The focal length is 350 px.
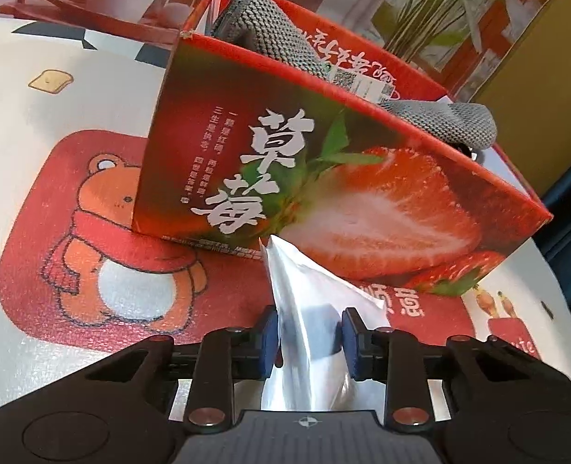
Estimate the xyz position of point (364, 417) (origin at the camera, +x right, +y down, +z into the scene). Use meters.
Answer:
(0.015, 0.036, 0.060)

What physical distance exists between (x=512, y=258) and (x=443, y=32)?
430mm

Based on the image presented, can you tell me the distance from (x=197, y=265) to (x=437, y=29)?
1.984 ft

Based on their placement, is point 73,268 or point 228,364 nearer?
point 228,364

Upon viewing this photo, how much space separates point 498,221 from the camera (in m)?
0.23

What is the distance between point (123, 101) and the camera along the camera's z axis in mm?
284

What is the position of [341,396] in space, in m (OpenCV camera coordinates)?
(0.024, 0.073, 0.140)

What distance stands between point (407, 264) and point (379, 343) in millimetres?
159

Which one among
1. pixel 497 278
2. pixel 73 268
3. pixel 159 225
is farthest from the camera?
pixel 497 278

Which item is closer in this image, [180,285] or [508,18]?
[180,285]

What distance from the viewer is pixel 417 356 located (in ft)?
0.28

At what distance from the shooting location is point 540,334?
342mm

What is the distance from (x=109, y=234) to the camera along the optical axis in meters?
0.19

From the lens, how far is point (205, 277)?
0.681 ft

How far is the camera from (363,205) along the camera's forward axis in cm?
20.0

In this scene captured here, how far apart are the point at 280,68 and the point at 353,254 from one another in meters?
0.14

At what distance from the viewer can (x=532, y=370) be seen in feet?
0.21

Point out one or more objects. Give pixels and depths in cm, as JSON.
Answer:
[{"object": "table cover", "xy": [37, 206], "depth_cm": 17.8}, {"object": "white padded pouch", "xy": [311, 304], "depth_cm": 15.9}, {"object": "red strawberry box", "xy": [338, 197], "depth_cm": 19.3}]
